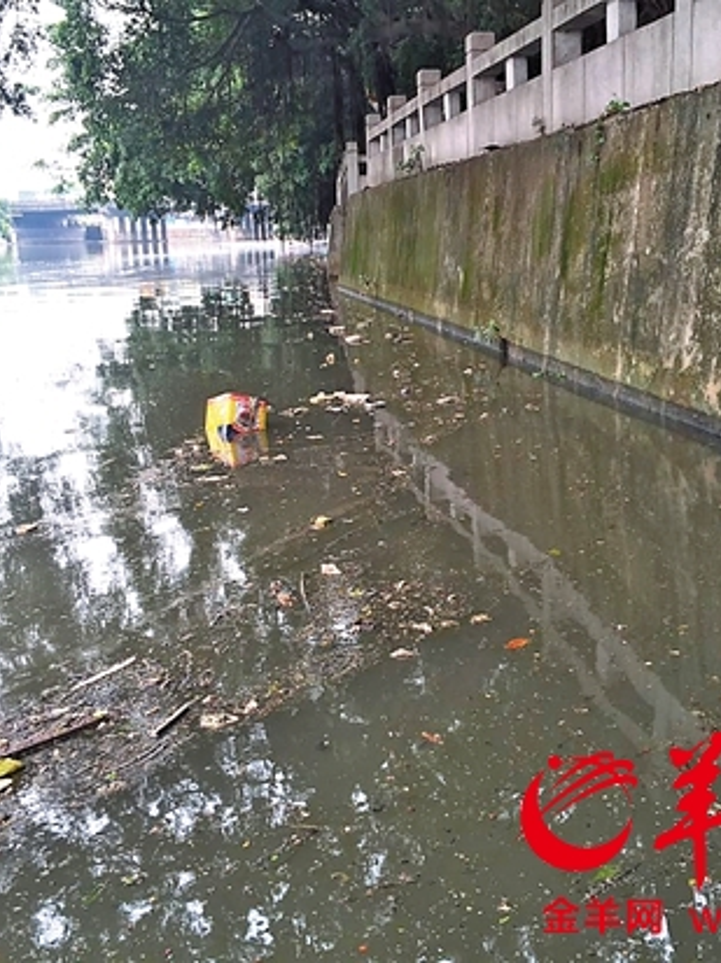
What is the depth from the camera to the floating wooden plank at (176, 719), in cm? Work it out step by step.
Edge pixels: (152, 737), (196, 697)
True size across the line of sight ~ 17.3 cm
Size in pixels = sqrt((196 - 152)**2 + (737 - 697)**2) = 59 px
Focal length ~ 980 px
Distance = focal length * true size / size in pixels = 980 * 17.3 / 59 = 287.4 cm
